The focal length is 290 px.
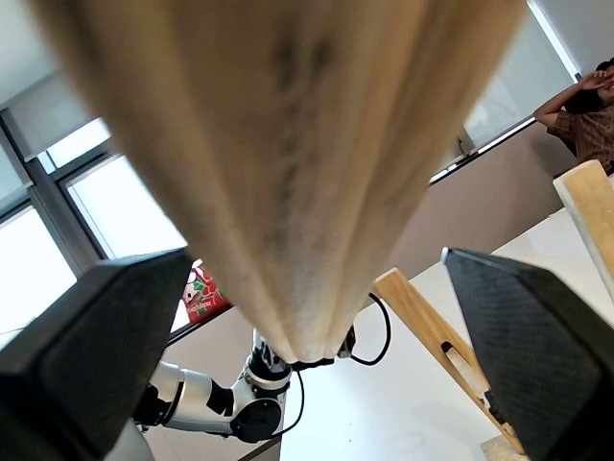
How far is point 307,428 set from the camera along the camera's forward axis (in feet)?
1.770

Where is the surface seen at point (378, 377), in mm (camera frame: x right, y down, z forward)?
(130, 257, 563)

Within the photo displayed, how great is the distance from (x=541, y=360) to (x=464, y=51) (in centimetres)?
5.6

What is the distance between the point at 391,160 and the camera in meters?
0.045

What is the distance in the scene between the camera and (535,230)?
779 millimetres

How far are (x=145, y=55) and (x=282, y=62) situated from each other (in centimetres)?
2.4

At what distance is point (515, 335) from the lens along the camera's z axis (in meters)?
0.060

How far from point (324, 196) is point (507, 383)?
0.055 metres

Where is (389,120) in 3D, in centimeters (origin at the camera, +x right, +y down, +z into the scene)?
(1.2, -1.9, 4.4)

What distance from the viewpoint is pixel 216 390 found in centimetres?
41.4

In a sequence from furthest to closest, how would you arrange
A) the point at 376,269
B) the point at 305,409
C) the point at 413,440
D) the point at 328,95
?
the point at 305,409
the point at 413,440
the point at 376,269
the point at 328,95

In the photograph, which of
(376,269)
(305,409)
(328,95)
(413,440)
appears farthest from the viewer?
(305,409)

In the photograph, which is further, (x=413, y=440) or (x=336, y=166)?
(x=413, y=440)

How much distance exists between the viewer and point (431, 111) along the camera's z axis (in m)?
0.045

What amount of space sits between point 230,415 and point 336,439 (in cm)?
18.1

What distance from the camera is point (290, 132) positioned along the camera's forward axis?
4.4cm

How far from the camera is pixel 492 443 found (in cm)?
31.9

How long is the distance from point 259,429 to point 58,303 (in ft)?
1.452

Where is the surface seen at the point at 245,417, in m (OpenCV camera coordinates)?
(-0.091, 0.239, 0.405)

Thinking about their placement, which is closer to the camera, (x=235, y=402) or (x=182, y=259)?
(x=182, y=259)

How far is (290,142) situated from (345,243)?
20 mm

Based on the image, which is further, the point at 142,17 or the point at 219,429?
the point at 219,429

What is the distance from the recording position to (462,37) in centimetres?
4.8
